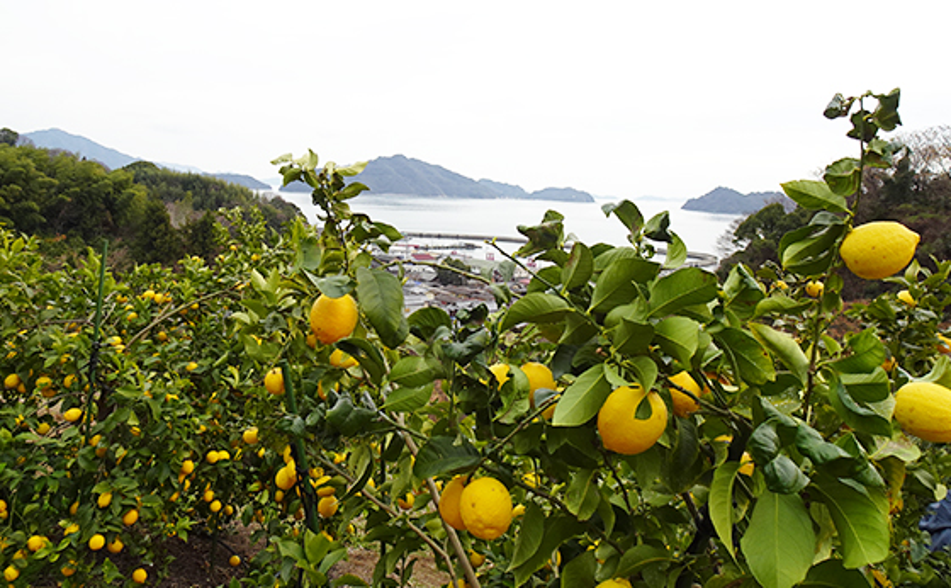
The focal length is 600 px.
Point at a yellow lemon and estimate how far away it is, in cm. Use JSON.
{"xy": [878, 248], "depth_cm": 66.3}
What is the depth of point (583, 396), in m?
0.64
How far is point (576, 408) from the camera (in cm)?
63.3
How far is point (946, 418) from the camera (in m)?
0.63
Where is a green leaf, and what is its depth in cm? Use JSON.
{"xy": [724, 503], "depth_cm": 62.2}
